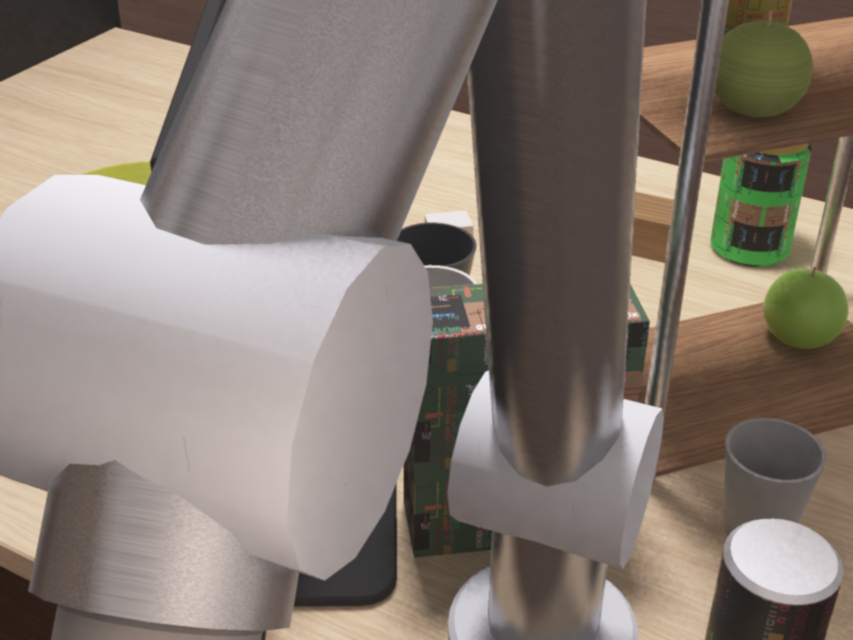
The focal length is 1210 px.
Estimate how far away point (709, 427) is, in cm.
103.4
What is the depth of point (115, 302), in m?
0.318
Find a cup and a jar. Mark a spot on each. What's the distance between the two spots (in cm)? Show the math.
Cup: at (771, 460), depth ≈ 93.5 cm
Jar: at (759, 205), depth ≈ 121.0 cm
Gap across the image ≈ 23.1 cm
Depth gap = 121.0 - 93.5 = 27.5 cm
Distance = √(gap across the image² + depth gap²) = √(23.1² + 27.5²) = 35.9 cm
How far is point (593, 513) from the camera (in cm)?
68.6
